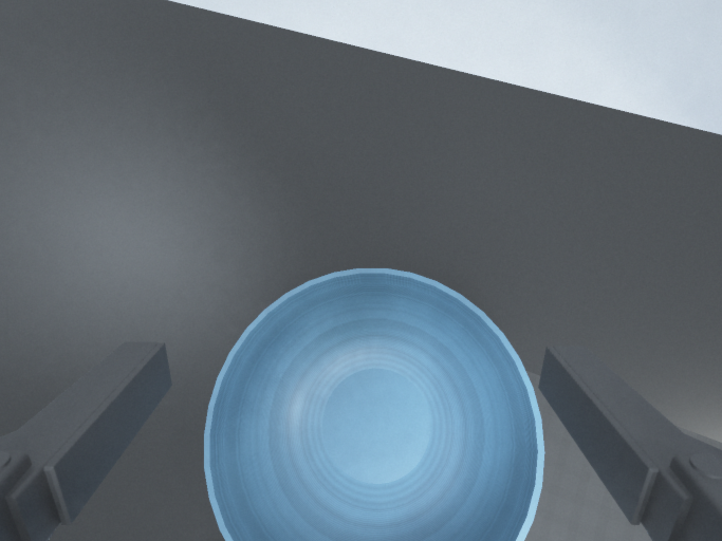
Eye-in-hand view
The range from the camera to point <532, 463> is 0.19 m.
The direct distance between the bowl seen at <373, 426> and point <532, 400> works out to 0.10 m.
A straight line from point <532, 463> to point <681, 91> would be 1.33 m long.
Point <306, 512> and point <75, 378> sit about 0.19 m from each other.
